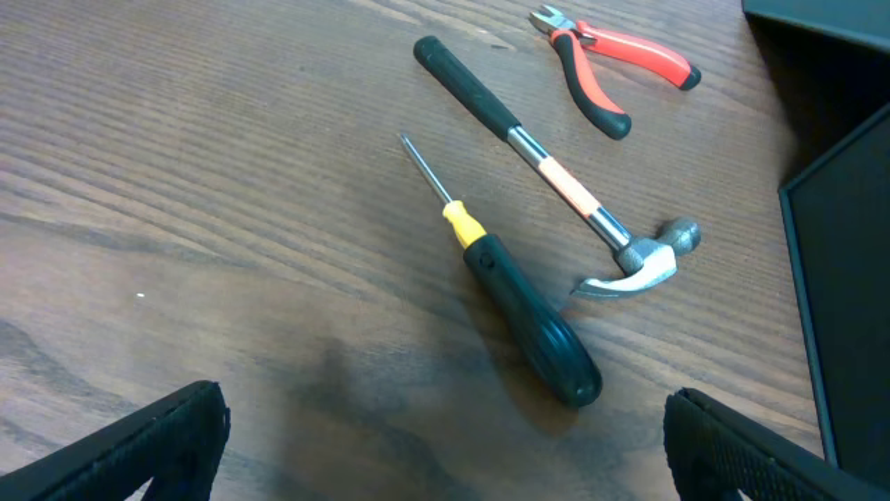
Question: left or right of the gripper, the yellow-handled screwdriver?
Answer: right

Question: In the wrist camera's image, what's the vertical gap between the red-handled pliers and the gripper's pointing direction?
Answer: up by 7.0 cm

Question: Tell me the sideways distance I'd have to cover to line up with the red-handled pliers.
Answer: right by 7.5 cm

Question: How far in the gripper's pointing direction does the yellow-handled screwdriver lie beyond the fingertips?
Answer: 6.7 cm

Question: In the direction the gripper is pointing, how far off is the red-handled pliers?
Answer: 22.8 cm

